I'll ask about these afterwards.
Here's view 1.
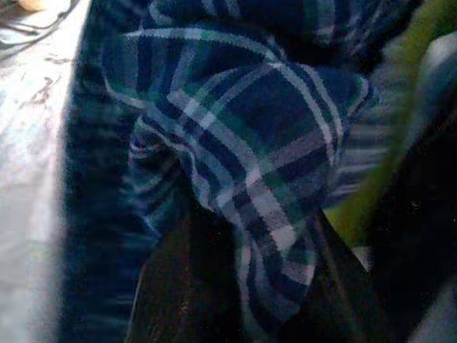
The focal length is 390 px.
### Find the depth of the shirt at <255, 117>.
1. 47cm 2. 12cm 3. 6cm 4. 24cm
3

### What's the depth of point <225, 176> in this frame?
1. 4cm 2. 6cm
2

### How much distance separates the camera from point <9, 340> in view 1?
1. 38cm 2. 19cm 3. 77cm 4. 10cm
3

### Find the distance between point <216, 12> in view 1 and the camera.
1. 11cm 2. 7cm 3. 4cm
2

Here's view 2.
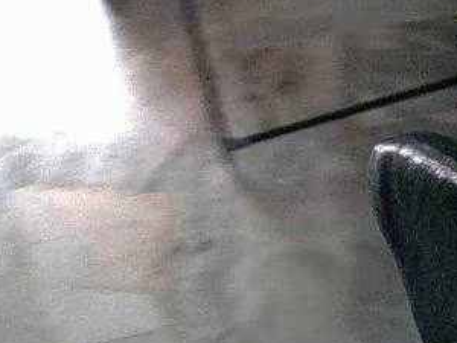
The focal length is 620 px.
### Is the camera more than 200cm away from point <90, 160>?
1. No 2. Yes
1

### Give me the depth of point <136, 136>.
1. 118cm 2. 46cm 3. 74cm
1

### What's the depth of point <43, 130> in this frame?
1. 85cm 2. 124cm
2

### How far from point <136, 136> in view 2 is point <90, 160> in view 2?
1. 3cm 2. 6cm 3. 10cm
3

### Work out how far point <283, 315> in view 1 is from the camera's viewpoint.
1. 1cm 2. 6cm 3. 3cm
2

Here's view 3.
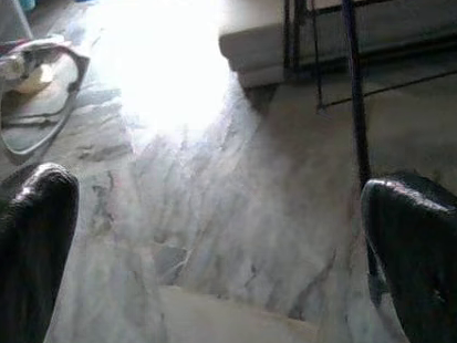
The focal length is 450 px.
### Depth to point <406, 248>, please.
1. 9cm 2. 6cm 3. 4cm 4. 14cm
1

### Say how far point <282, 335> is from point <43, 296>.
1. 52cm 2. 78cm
2

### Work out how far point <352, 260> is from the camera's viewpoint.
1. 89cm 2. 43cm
1

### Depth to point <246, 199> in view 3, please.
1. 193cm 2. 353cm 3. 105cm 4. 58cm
3

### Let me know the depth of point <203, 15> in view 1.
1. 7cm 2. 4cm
1

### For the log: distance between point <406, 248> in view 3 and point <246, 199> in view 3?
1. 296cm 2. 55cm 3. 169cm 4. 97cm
4

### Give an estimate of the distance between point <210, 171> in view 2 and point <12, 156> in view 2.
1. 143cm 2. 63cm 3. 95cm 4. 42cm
4

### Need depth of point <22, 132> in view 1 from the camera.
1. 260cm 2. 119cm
2

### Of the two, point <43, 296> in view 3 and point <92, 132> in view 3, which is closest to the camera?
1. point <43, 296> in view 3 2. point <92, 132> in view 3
1

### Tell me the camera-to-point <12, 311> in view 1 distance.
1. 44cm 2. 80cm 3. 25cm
2

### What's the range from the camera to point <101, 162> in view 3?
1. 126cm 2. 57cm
1

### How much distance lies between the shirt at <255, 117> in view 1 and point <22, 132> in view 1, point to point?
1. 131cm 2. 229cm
1

